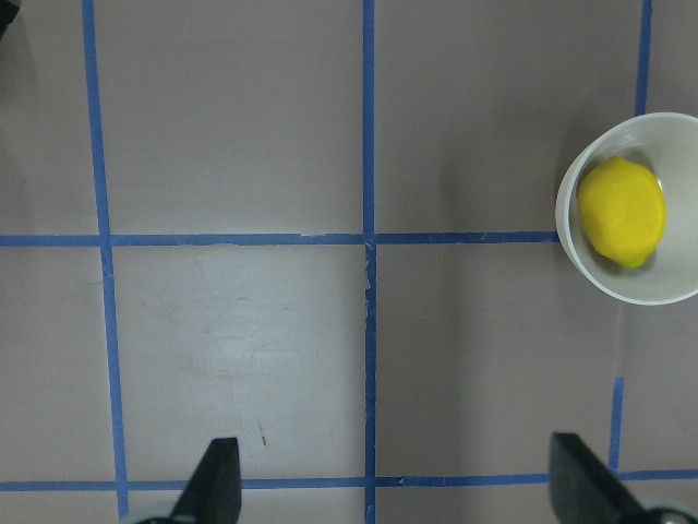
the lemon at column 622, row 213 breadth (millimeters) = 75
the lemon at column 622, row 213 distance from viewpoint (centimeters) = 40.9
